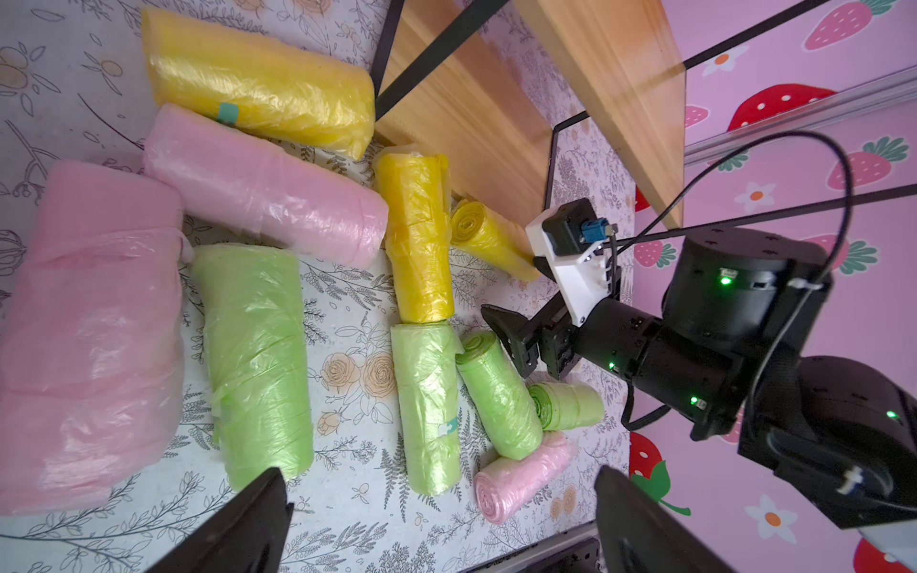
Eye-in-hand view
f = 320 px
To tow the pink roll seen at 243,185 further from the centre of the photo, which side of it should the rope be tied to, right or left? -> left
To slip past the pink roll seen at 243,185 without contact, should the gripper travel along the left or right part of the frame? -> right
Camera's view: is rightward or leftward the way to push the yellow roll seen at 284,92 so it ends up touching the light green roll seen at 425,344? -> rightward
